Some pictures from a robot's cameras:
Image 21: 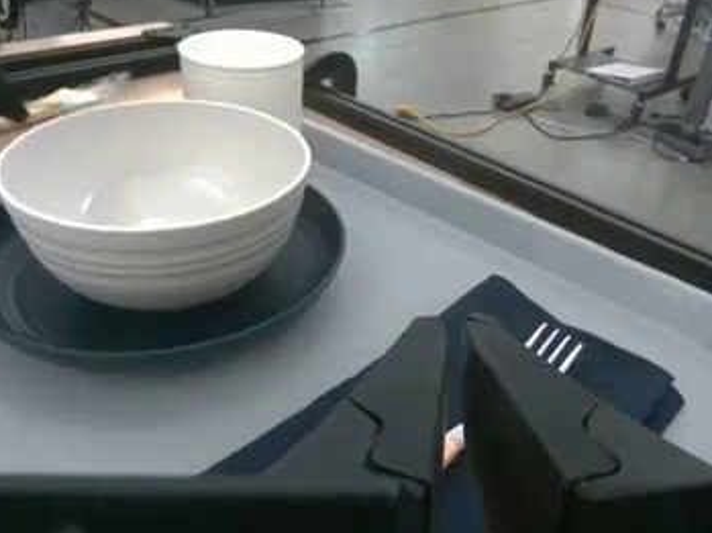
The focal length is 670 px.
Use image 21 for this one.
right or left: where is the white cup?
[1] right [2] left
2
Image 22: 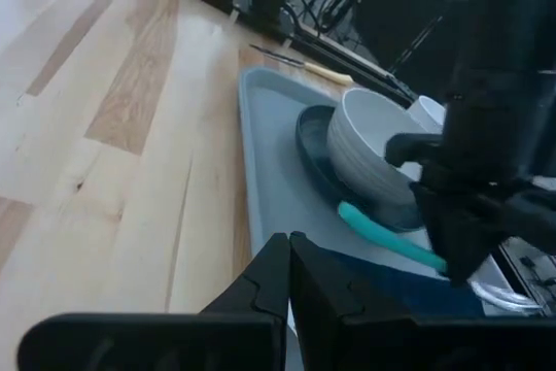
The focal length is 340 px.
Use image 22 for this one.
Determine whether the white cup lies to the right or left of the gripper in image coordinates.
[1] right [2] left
1
